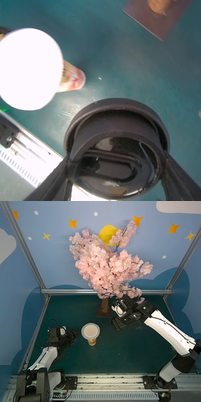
the black lid @ 114,106 range from camera: 8.1 centimetres
sideways and up-down end effector shift to the black lid @ 114,106: Right 0.1 centimetres, then up 4.7 centimetres
